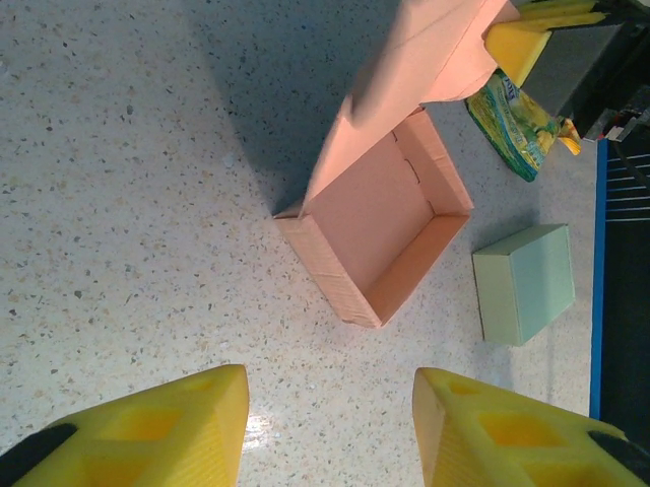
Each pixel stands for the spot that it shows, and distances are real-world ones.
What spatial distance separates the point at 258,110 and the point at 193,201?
80 millimetres

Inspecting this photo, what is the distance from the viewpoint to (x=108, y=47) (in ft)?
0.709

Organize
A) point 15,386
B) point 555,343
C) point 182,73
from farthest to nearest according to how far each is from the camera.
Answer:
point 555,343, point 182,73, point 15,386

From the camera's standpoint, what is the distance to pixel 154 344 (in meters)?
0.229

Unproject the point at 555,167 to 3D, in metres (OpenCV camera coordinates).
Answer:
(0.328, -0.107, 0.559)

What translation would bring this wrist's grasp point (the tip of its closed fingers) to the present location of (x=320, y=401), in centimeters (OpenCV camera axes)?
(-0.5, 8.7, 20.9)

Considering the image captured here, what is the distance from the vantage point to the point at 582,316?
614mm

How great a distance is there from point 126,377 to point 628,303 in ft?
2.528

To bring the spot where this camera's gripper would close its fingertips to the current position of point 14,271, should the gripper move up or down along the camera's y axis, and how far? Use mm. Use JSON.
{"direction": "up", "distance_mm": 20}

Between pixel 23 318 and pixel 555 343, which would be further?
pixel 555 343

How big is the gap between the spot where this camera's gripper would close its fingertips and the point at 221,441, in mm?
29

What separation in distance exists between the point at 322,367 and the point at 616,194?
2.233ft

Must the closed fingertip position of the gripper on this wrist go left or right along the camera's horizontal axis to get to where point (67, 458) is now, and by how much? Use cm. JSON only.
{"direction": "left", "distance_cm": 3.8}

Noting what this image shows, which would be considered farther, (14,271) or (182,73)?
(182,73)

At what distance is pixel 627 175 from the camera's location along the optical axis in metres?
0.690

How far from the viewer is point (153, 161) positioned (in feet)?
0.756

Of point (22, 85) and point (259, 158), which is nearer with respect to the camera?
point (22, 85)

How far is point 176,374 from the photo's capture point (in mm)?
237

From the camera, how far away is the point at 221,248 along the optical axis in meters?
0.255

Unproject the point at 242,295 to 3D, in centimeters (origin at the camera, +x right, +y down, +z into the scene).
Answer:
(-5.5, 3.5, 26.4)

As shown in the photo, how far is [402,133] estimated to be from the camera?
34.1 centimetres

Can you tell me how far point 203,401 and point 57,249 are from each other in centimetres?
17.5

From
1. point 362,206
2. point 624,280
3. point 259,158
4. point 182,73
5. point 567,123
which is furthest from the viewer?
point 624,280

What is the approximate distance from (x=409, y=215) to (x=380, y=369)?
14.0cm

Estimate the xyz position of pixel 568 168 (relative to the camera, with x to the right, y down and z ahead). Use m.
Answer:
(0.365, -0.111, 0.588)

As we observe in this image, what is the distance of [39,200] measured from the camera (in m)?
0.196

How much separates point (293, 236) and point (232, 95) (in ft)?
0.335
